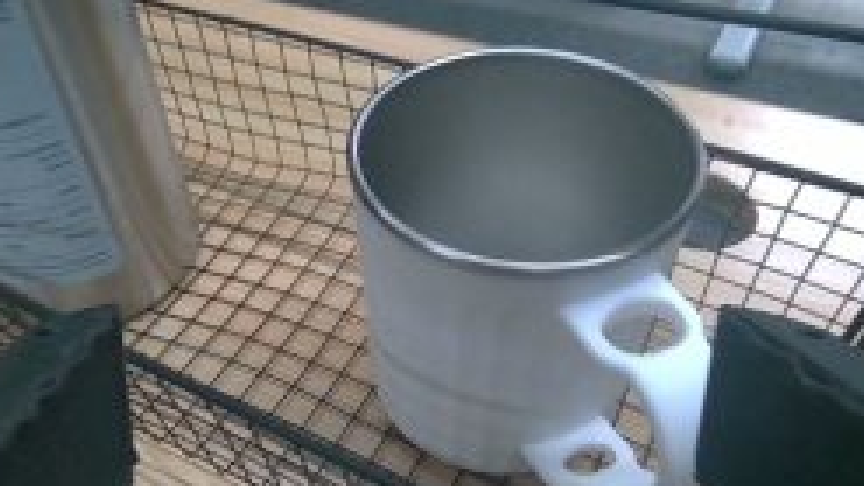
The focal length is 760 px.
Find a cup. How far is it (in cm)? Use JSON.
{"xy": [526, 155], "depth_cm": 23.3}
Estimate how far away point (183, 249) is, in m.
0.301
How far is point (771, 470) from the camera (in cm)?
8.3
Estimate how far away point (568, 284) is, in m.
0.163
